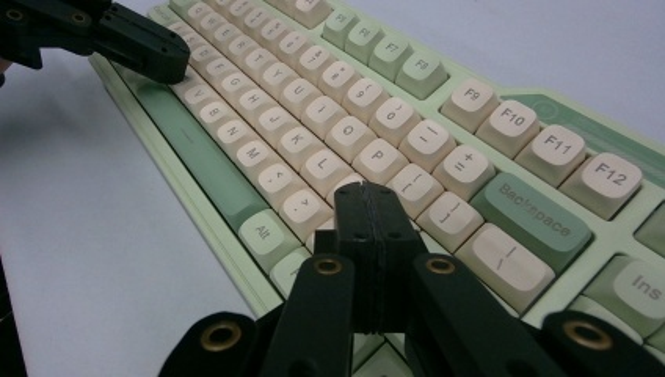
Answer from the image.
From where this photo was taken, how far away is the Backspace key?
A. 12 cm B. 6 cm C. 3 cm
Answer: A. 12 cm
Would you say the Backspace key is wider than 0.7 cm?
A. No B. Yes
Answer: B. Yes
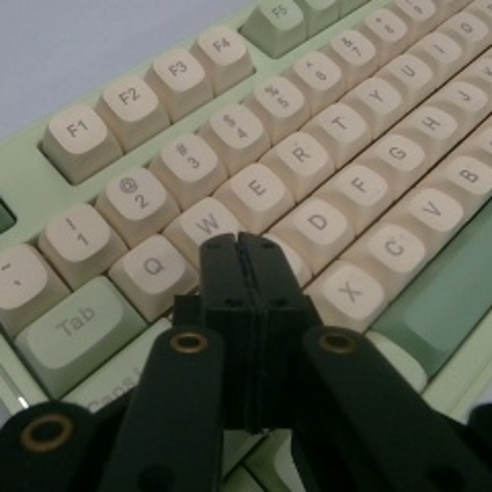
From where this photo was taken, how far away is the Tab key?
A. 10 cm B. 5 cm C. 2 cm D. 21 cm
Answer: A. 10 cm
